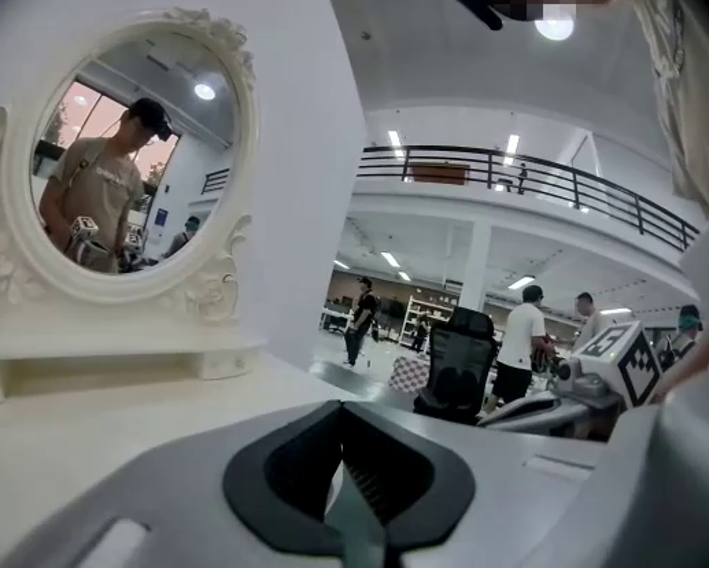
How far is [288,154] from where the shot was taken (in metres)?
0.657

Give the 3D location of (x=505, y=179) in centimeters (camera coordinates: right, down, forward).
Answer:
(253.7, -179.5, 291.0)

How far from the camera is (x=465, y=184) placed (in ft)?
10.032

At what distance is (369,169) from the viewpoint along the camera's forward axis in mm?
3738

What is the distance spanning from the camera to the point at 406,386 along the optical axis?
3.048 metres

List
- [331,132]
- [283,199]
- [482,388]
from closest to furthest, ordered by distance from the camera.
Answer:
1. [283,199]
2. [331,132]
3. [482,388]

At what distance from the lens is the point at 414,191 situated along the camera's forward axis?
3056 mm

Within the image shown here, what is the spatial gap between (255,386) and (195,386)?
14.4 cm

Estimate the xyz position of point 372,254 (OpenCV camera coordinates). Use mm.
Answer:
(451, -751, 5221)

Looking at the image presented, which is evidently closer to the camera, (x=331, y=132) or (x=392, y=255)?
(x=331, y=132)

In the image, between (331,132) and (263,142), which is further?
(331,132)

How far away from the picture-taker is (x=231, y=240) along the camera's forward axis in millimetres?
514

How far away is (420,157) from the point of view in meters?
3.436

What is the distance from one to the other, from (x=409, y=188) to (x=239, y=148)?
121.06 inches

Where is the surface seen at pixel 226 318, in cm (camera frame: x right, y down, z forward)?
(-37.4, 9.9, 53.9)

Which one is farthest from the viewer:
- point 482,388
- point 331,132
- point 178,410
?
point 482,388

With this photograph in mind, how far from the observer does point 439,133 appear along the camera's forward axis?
431.6 centimetres

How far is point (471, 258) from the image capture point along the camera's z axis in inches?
103.80

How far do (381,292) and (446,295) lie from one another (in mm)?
1710

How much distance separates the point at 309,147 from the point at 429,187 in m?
2.777

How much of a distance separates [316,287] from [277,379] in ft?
1.861

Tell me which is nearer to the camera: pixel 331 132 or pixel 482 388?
pixel 331 132

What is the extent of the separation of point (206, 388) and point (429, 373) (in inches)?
52.82
